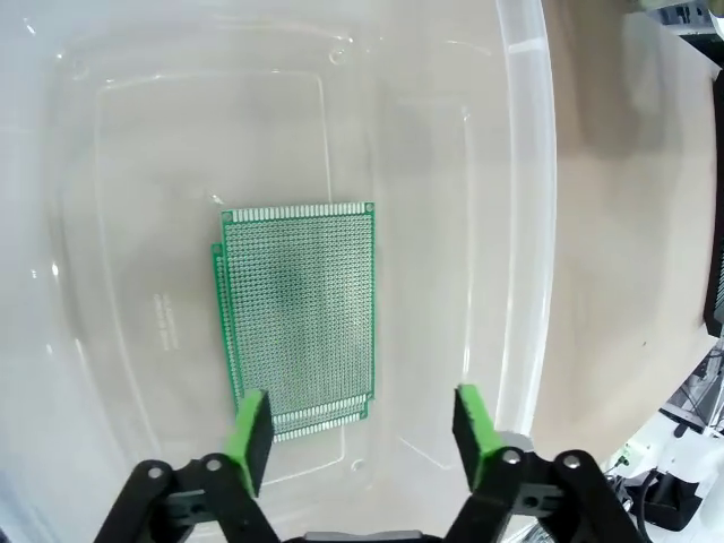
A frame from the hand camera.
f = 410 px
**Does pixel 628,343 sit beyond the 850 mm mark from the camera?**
no

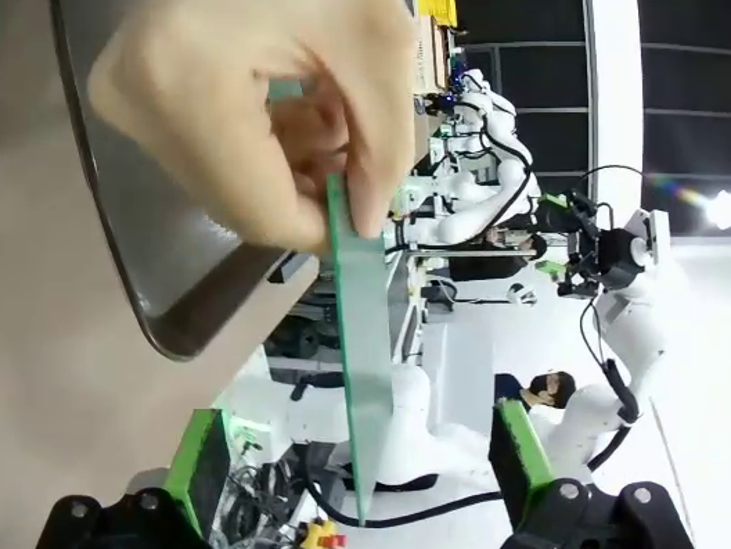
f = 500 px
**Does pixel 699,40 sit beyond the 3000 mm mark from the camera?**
yes

